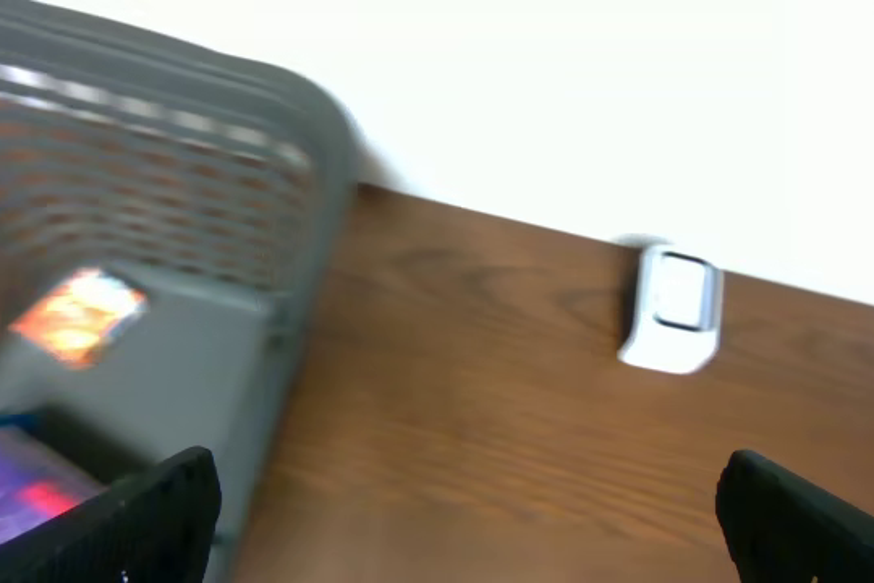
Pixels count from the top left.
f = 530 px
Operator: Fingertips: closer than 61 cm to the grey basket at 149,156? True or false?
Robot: true
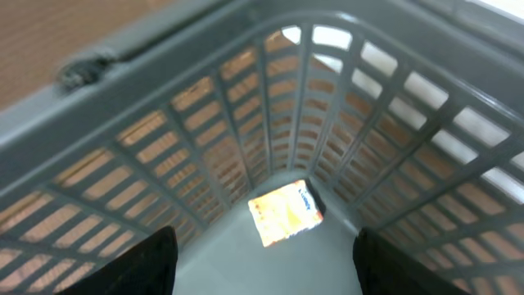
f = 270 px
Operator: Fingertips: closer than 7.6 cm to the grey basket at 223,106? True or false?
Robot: false
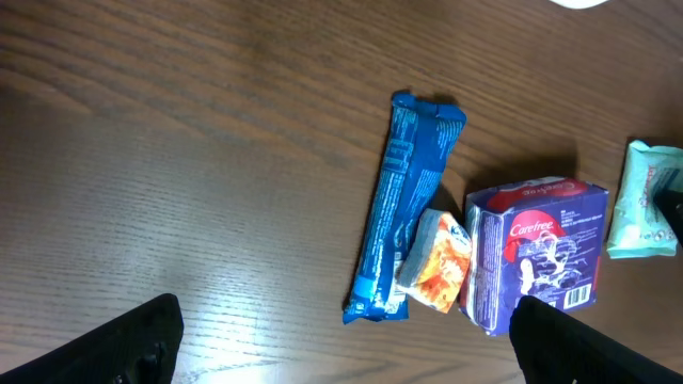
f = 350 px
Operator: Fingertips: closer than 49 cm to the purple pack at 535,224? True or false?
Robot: true
